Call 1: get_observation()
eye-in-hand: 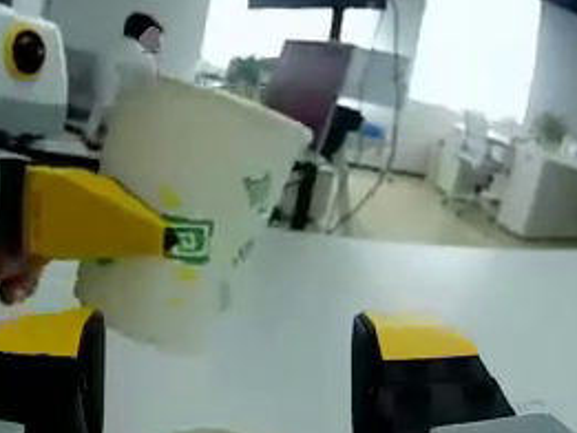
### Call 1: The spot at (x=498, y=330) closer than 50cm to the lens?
No.

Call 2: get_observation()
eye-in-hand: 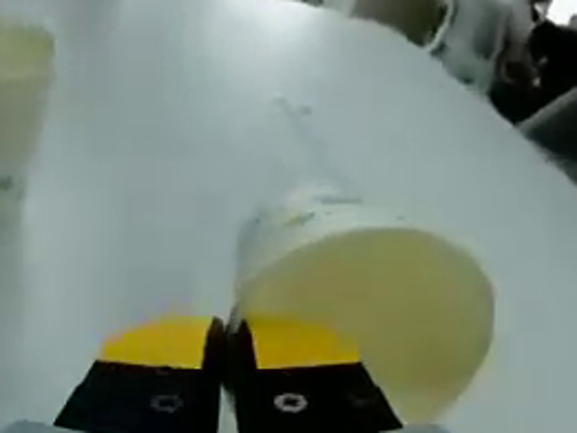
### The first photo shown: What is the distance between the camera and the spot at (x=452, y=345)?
9.6cm.

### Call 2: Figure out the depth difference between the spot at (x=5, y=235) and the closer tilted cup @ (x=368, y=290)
15.2cm.

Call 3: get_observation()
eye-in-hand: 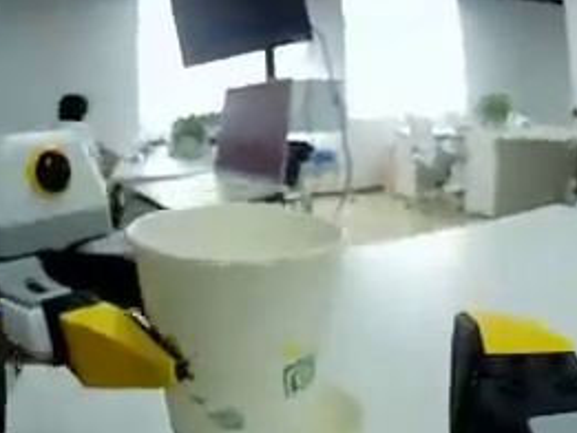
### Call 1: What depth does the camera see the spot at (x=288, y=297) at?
62.2cm.

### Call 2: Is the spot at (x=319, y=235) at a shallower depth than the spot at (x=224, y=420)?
Yes.

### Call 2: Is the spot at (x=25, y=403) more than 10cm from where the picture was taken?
Yes.

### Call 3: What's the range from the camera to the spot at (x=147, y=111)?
466.4cm.

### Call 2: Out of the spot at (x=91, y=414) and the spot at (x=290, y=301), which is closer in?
The spot at (x=91, y=414).

